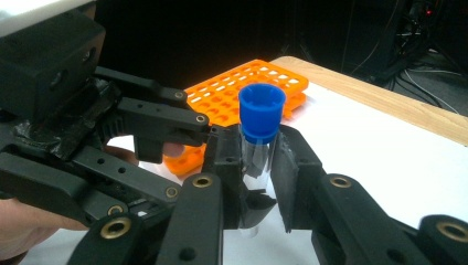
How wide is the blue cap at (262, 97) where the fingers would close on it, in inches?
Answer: Looks like 0.5 in.
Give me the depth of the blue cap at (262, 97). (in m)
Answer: 0.074 m, roughly.
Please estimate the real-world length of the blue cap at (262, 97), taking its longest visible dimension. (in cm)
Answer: Approximately 1.9 cm.
